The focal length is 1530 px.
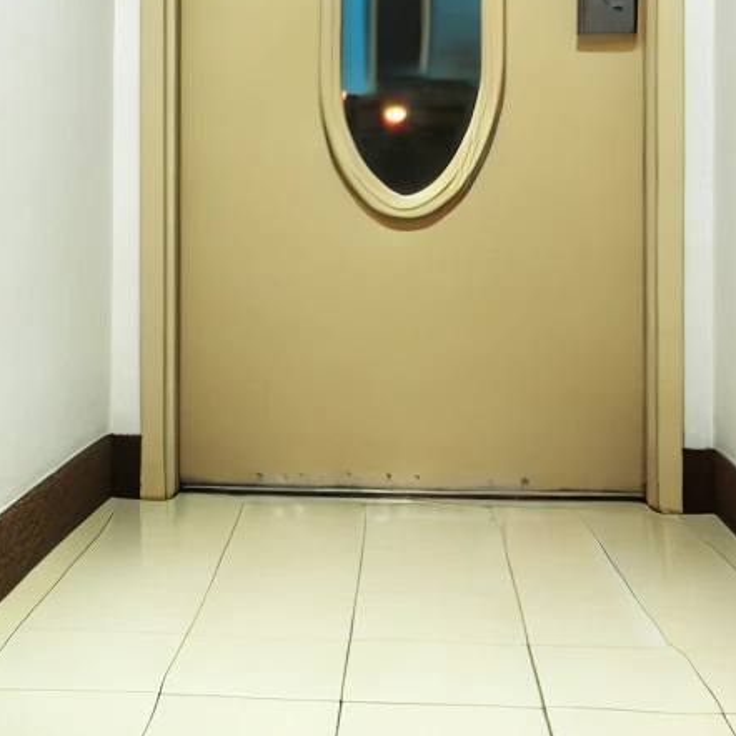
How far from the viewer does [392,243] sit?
10.6 ft

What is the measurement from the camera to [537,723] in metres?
1.72

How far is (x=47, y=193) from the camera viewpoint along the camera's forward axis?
253 cm

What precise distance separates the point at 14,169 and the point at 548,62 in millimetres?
1320

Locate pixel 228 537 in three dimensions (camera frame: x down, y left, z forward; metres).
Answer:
(0.31, 0.25, 2.79)

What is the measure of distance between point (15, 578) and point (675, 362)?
1.45m

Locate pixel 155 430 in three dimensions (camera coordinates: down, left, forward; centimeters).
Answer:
(13, 44, 312)

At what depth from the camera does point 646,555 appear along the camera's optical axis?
8.85 feet

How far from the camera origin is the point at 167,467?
10.3 feet

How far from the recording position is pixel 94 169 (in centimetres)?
295

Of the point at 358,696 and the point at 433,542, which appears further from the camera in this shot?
the point at 433,542

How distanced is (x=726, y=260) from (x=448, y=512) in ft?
2.33

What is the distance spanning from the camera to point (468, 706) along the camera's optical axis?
5.80 ft

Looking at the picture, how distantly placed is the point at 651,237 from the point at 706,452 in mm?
442

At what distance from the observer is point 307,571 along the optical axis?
2.49 meters

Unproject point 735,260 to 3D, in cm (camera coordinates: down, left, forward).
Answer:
(-19, -67, 293)

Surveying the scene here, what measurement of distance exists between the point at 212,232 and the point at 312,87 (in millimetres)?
361

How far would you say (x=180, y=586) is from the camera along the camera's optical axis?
2372mm

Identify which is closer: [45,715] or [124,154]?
[45,715]

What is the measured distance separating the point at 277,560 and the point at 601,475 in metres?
0.91

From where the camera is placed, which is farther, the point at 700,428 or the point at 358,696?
the point at 700,428
